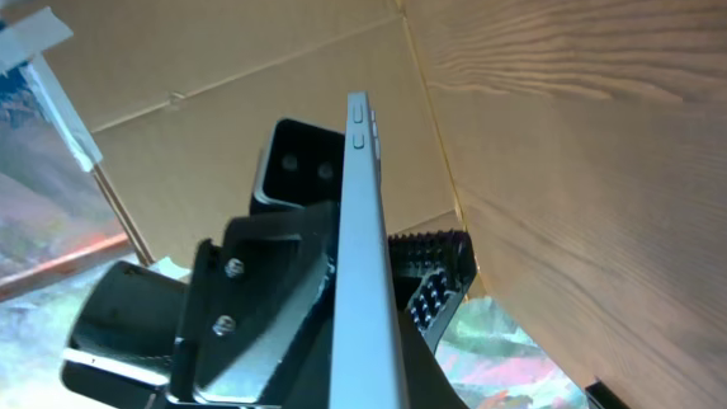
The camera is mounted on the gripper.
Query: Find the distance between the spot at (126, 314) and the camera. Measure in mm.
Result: Close to 207 mm.
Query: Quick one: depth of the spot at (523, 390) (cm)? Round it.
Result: It's about 101 cm away.
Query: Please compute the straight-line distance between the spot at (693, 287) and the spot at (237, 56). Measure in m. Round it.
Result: 0.67 m
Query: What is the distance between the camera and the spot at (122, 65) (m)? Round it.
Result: It's 0.66 m away.
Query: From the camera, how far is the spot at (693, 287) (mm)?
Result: I'd estimate 322 mm.
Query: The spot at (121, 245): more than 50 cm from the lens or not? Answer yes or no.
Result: yes
